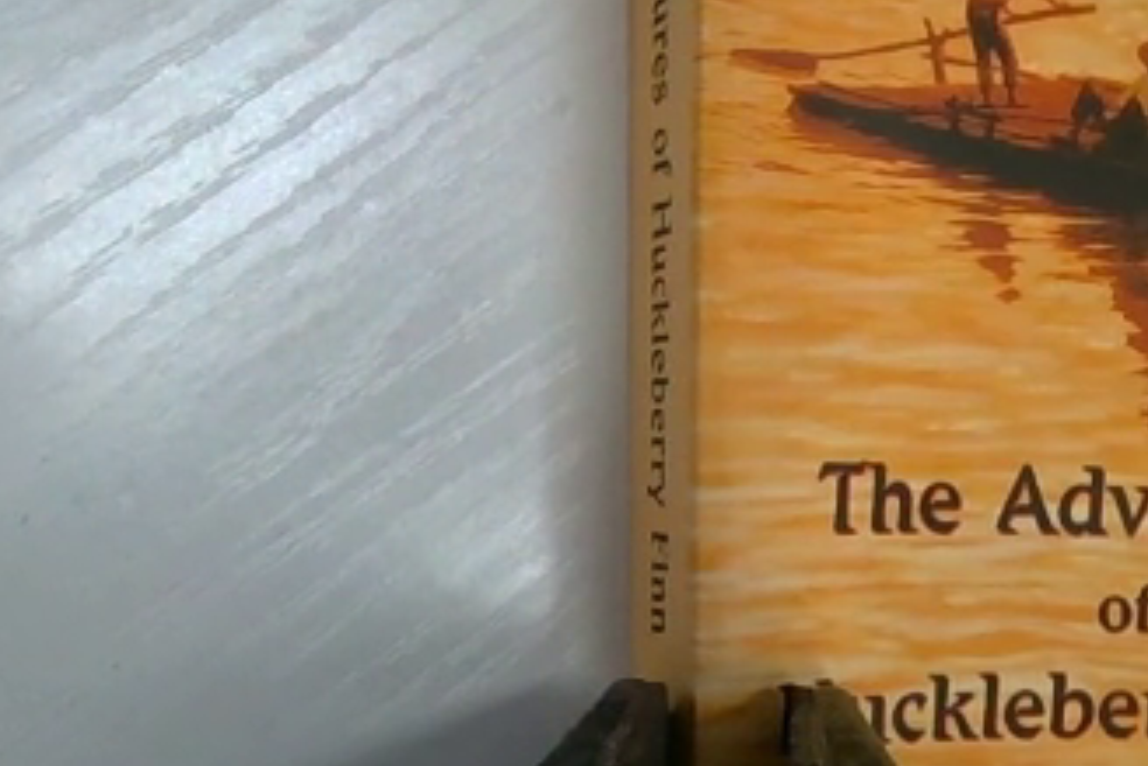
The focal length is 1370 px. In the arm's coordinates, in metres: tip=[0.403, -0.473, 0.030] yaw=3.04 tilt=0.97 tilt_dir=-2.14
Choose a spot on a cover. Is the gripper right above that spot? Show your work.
Cover: pixel (1125, 61)
Where the gripper would land: (726, 710)
Offset right in the image ~ 0.035 m
Offset up in the image ~ 0.069 m
Image right, in the arm's axes = (cos(yaw), sin(yaw)) = (cos(3.04), sin(3.04)) = (-0.995, 0.101)
Image up, in the arm's axes = (-sin(yaw), cos(yaw)) = (-0.101, -0.995)
Move = offset right * image right + offset up * image up = 0.035 * (-0.995, 0.101) + 0.069 * (-0.101, -0.995) = (-0.042, -0.065) m
Goal = tip + move = (0.403, -0.473) + (-0.042, -0.065) = (0.361, -0.538) m
Length of the move = sqrt((-0.042)**2 + (-0.065)**2) = 0.077 m
Lined up (within 0.02 m)? 0.077 >= 0.02, so no
